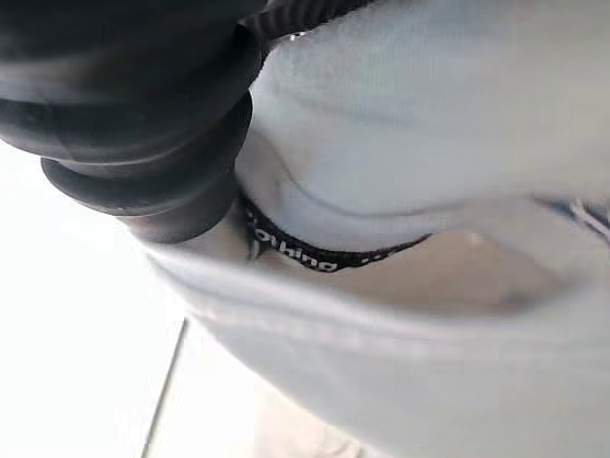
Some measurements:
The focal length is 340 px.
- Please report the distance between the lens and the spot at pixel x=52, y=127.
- The z-distance from the camera to the spot at pixel x=52, y=127 is 2.5 inches.
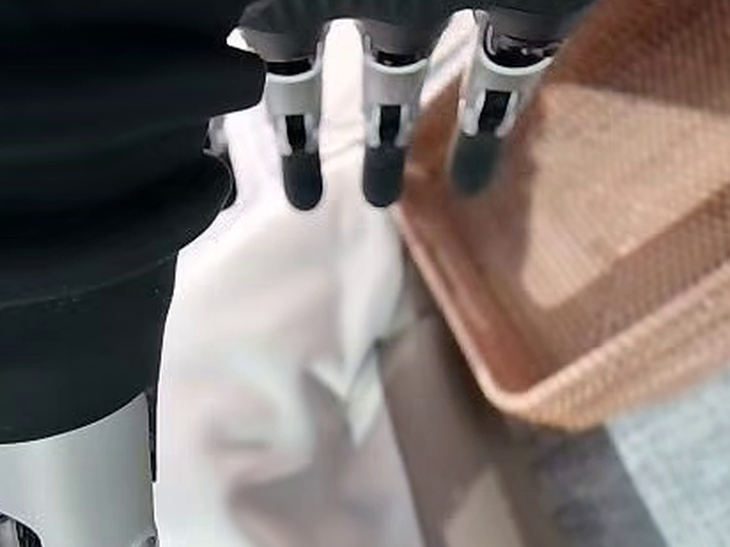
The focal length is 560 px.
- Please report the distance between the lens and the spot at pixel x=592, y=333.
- The z-distance from the camera to the spot at pixel x=592, y=333 is 18.8 inches.
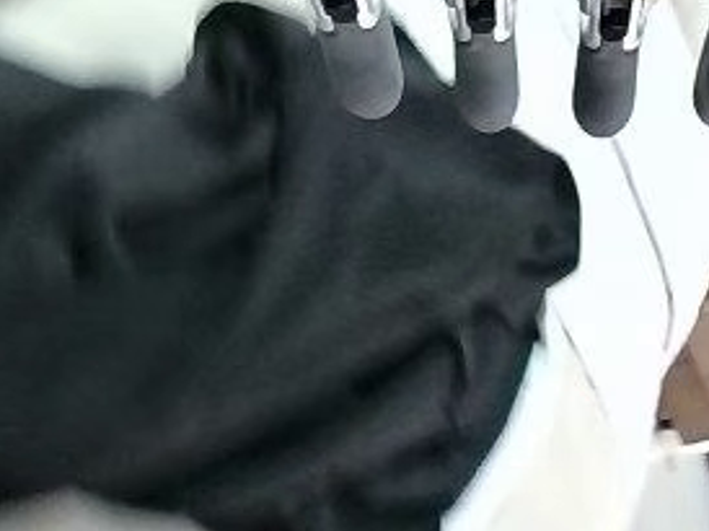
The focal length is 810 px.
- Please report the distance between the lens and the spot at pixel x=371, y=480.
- The z-distance from the camera to the spot at pixel x=371, y=480 is 13.9 inches.
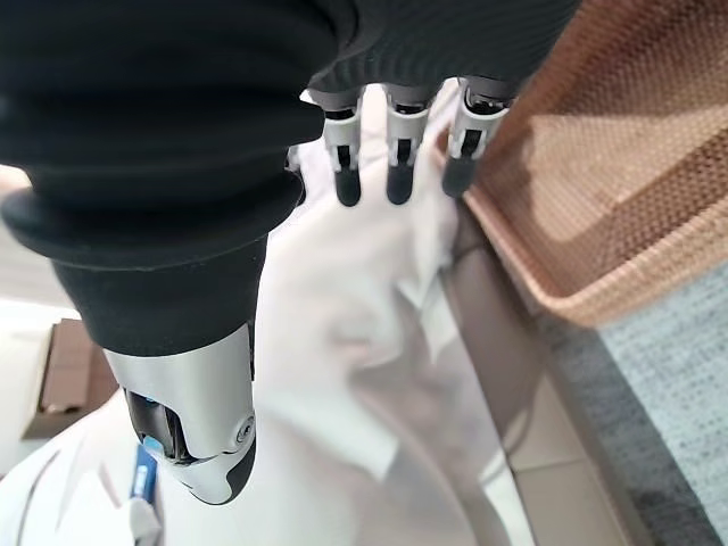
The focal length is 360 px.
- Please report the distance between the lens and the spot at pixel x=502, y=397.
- The z-distance from the camera to the spot at pixel x=502, y=397 is 13.6 inches.
